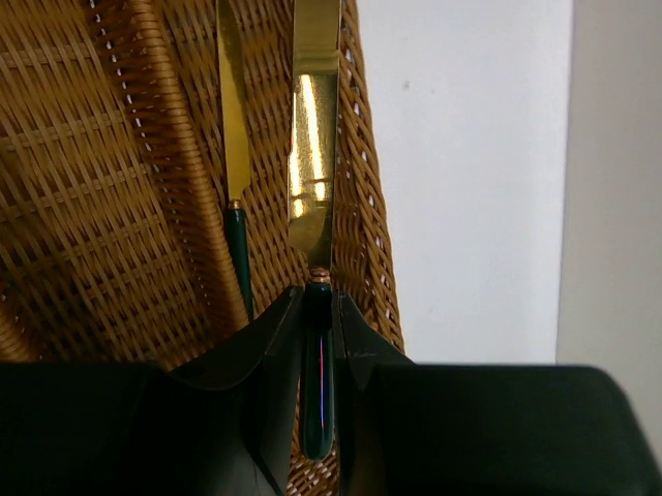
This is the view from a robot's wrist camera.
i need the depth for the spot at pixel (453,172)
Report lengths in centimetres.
37.9
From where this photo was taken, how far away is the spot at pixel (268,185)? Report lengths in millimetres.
255
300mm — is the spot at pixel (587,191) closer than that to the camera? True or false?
false
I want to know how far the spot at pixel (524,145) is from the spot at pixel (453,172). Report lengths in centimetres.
13.1
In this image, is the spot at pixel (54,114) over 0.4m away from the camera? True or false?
false
